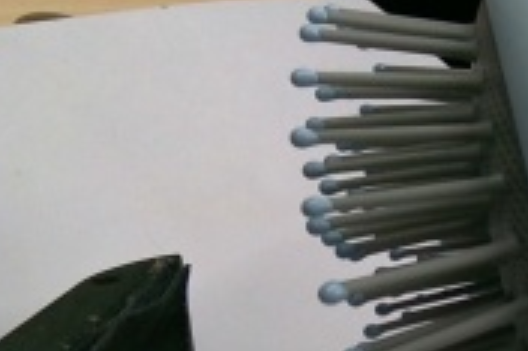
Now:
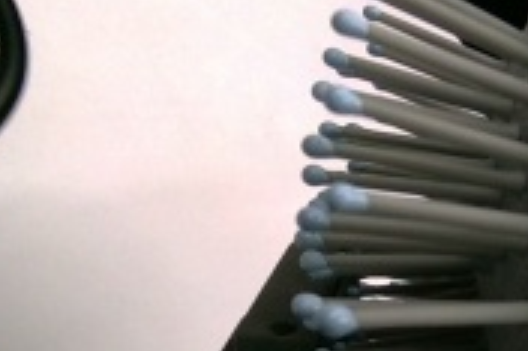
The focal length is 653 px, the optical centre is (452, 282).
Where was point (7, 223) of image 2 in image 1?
hidden
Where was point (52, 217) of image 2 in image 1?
hidden
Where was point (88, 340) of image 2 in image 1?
out of view
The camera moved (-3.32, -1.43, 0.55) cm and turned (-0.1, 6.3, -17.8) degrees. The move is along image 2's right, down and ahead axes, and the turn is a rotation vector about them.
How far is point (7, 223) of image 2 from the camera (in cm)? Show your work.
Match in image 1: hidden, so can't triangulate
Depth ≈ 21.7 cm
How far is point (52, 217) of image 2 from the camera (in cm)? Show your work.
Match in image 1: hidden, so can't triangulate
Depth ≈ 22.9 cm
